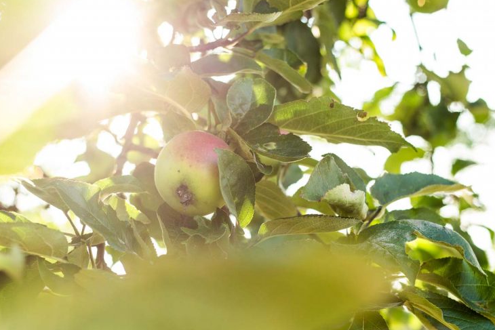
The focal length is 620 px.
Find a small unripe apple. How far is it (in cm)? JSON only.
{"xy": [190, 173], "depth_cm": 34.4}
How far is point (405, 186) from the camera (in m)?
0.39
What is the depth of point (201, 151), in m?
0.35
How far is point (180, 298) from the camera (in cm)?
15.5
